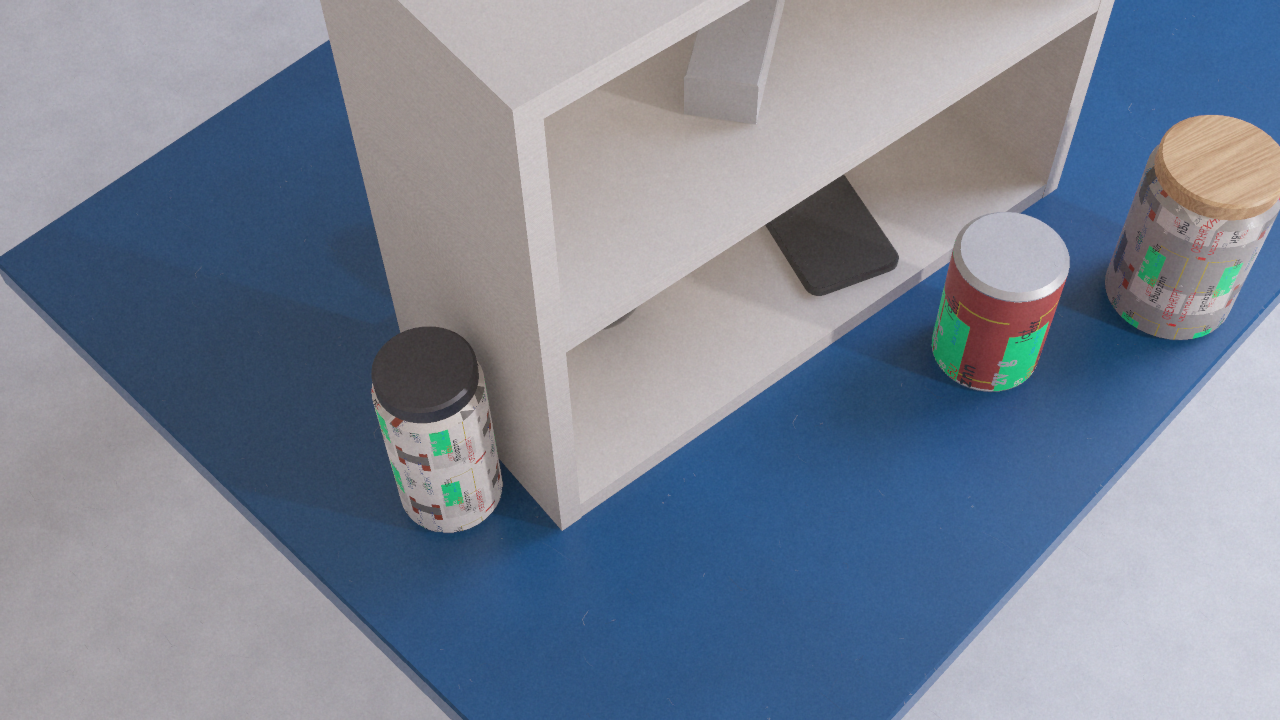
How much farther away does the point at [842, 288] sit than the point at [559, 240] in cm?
~20.8 centimetres

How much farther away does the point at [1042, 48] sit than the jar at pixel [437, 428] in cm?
~17.1 centimetres

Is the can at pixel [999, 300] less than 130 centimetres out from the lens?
yes

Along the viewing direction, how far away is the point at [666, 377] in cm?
~105.5 centimetres

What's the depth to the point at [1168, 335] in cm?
~107.6 centimetres

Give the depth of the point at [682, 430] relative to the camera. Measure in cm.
~103.0 centimetres

